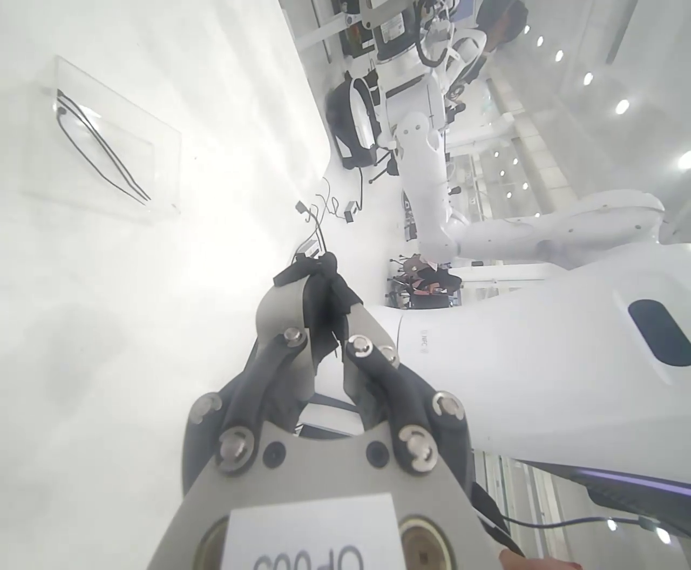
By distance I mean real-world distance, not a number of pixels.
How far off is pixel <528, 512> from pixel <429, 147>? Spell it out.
four thousand eight hundred three millimetres
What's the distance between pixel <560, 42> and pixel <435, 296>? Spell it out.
four thousand nine hundred fifty-five millimetres
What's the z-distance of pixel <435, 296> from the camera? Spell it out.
four thousand sixty-two millimetres
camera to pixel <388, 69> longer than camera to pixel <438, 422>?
yes
